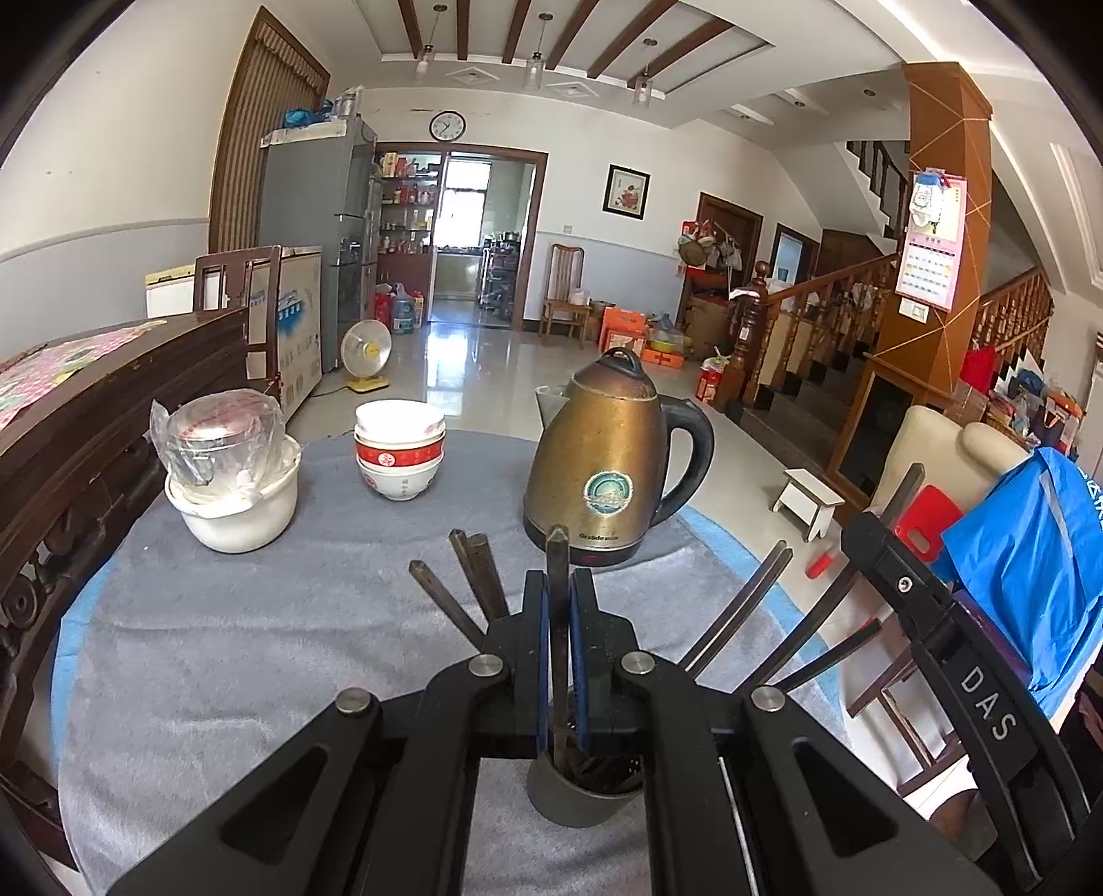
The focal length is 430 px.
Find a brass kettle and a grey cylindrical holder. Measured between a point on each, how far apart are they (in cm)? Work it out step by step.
Brass kettle: pixel (607, 461), depth ≈ 43.5 cm
Grey cylindrical holder: pixel (576, 800), depth ≈ 18.6 cm
Difference in the image plane ≈ 20.1 cm
Depth difference = 43.5 - 18.6 = 24.9 cm
Distance = √(difference in the image plane² + depth difference²) = √(20.1² + 24.9²) = 32.0 cm
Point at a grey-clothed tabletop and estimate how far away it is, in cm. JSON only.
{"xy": [207, 662], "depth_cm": 26.5}
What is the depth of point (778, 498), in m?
1.88
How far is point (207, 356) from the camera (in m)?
0.57
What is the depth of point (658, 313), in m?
4.67
